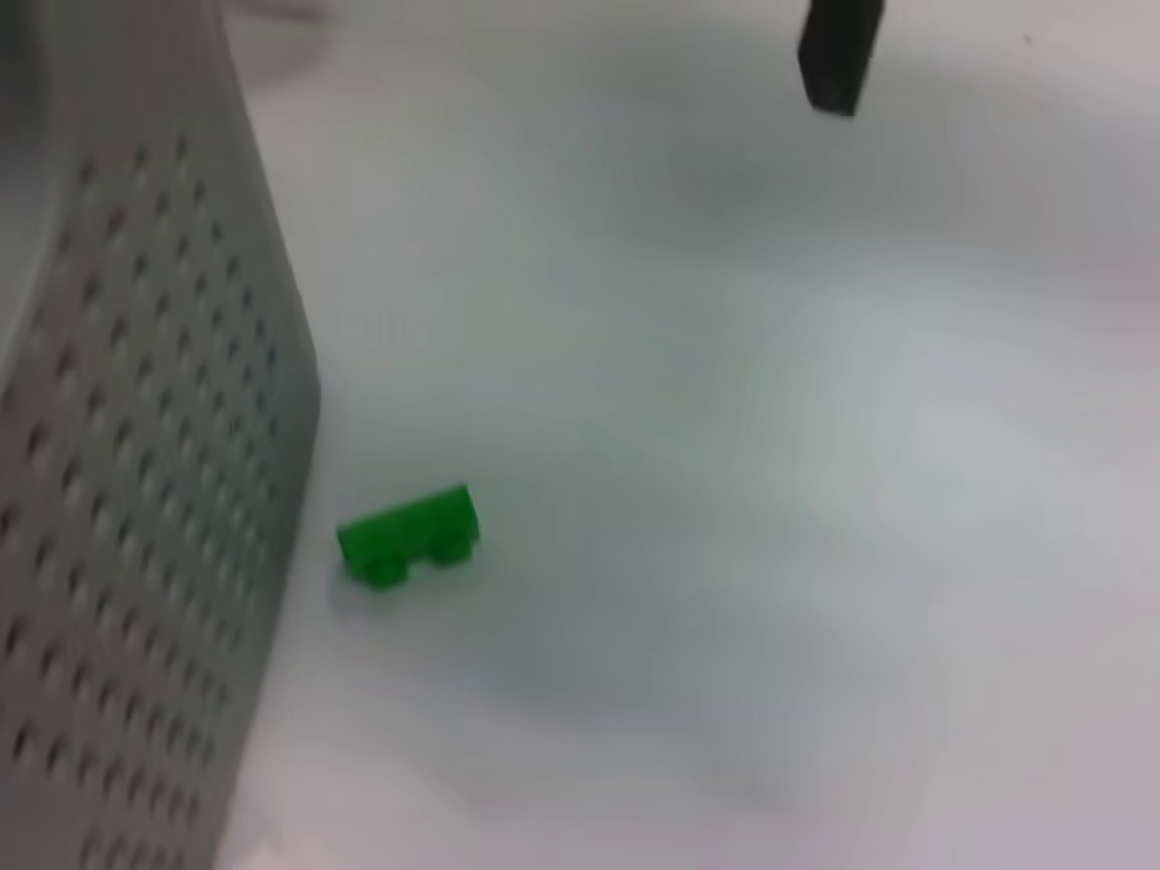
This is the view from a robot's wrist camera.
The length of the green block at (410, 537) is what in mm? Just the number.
32
